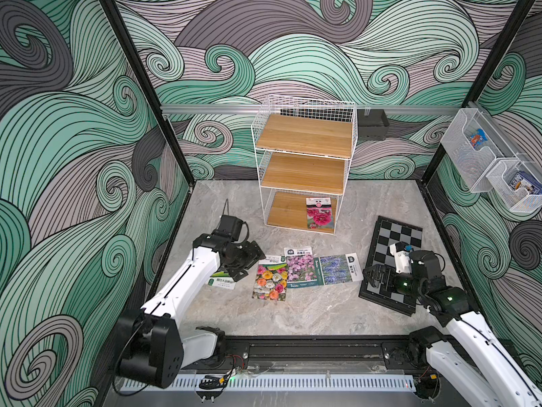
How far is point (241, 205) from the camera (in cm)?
113.4
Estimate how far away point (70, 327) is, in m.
0.61
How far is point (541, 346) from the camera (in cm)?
68.8
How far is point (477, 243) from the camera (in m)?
0.93
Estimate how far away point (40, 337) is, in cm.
54.1
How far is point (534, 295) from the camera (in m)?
0.71
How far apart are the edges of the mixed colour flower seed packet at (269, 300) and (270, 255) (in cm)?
16.7
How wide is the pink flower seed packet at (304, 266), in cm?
13.5
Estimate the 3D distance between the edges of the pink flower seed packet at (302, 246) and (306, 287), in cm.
15.9
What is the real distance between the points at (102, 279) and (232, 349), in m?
0.43
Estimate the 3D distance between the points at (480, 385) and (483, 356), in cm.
11.2
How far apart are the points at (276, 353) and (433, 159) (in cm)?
105.7
